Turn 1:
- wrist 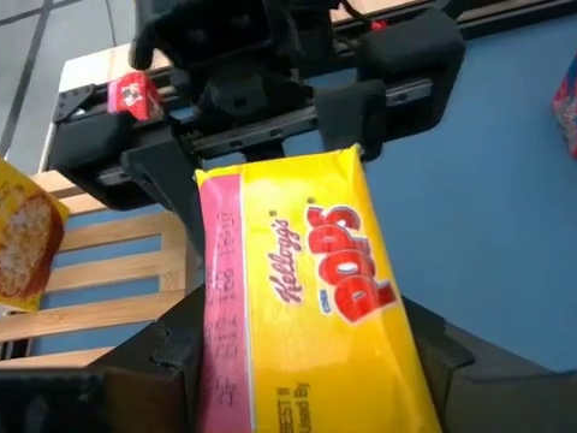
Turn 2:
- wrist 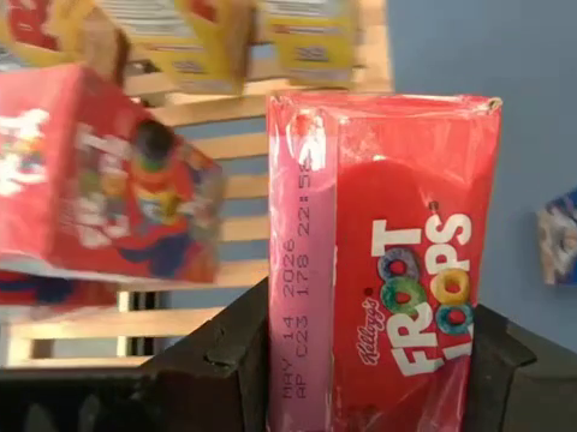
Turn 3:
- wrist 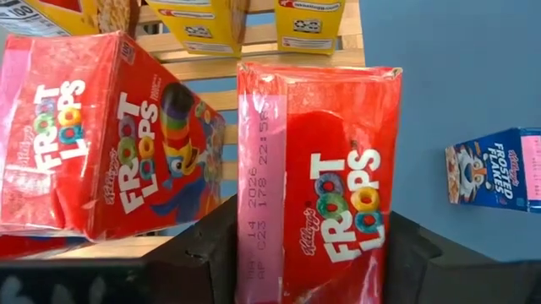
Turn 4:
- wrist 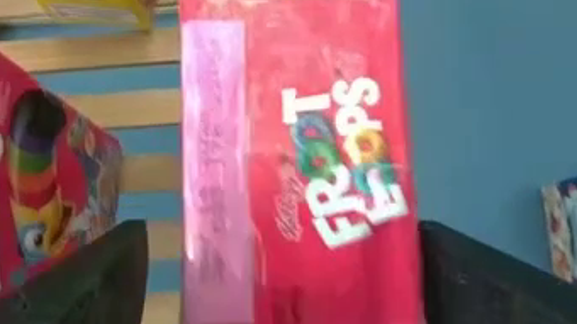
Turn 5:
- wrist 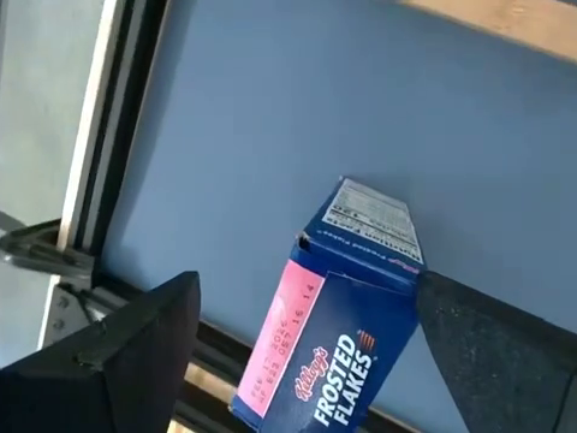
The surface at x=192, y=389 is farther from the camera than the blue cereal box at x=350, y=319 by 14.8 centimetres.
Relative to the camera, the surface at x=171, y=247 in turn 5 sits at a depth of 25.2 centimetres.
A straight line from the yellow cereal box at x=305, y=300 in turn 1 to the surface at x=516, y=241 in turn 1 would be 35.8 centimetres long.
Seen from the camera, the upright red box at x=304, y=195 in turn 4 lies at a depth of 9.5 centimetres.
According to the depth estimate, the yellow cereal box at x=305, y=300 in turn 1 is 7.3 centimetres from the camera.
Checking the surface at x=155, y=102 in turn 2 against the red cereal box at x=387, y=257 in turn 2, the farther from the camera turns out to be the surface at x=155, y=102 in turn 2.
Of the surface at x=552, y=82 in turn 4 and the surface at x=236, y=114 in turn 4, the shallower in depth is the surface at x=236, y=114 in turn 4.
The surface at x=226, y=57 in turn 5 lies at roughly 21.7 centimetres from the camera.
